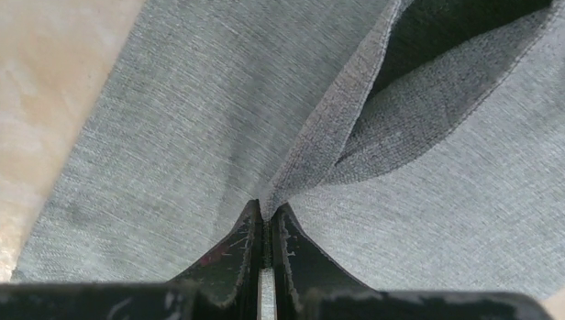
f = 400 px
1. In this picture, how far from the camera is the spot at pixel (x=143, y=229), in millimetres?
~198 millimetres
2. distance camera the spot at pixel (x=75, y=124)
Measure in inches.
~6.7 inches
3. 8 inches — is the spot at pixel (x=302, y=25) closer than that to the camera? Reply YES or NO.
YES
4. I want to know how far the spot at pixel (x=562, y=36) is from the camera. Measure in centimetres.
~16.5 centimetres
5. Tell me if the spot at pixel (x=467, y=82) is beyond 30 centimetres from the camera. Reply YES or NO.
NO
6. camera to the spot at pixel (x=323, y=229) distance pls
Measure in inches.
~7.7 inches
